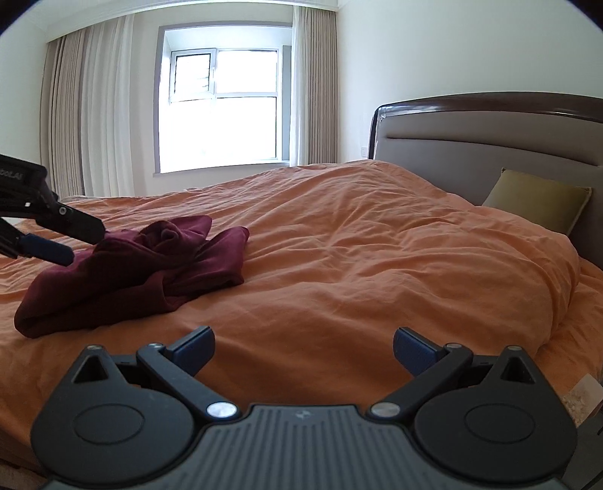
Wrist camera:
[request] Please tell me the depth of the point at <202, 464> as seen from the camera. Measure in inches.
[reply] 1.5in
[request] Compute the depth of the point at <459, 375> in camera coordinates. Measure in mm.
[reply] 73mm
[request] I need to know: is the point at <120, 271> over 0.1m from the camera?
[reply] yes
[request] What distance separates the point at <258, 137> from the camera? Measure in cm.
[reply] 322.3cm
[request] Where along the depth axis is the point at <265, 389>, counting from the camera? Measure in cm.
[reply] 17.2cm
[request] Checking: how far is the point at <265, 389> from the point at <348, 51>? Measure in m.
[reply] 2.927m
